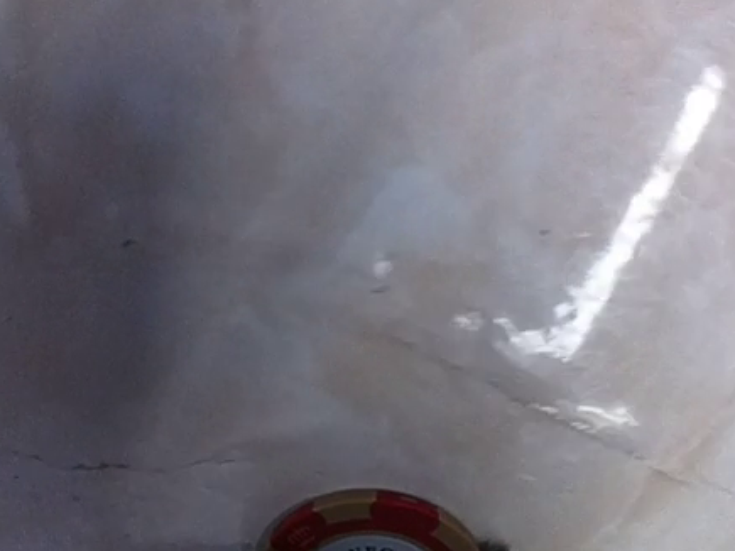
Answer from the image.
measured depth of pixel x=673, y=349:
8.4 cm.
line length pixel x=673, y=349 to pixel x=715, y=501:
3.3 cm.
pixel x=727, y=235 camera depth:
8.0 cm.
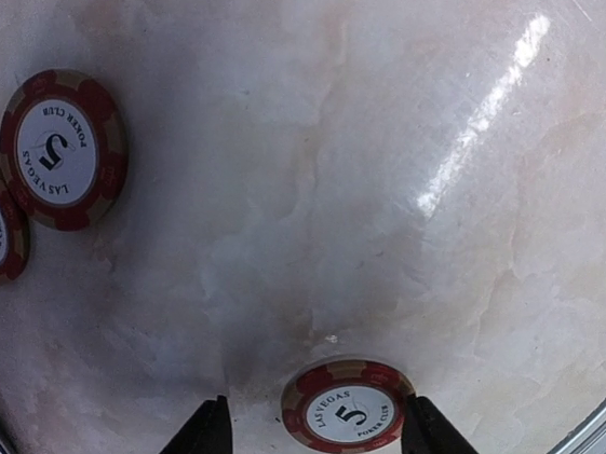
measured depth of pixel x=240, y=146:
7.9 cm.
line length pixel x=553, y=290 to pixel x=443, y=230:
4.1 cm.
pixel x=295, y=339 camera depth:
9.5 cm.
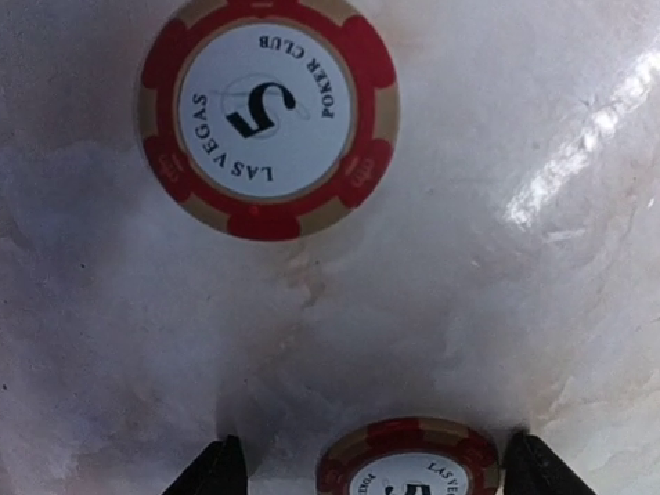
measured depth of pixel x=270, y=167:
7.1 cm.
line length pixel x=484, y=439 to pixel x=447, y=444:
0.8 cm.
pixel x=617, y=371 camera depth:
8.5 cm.
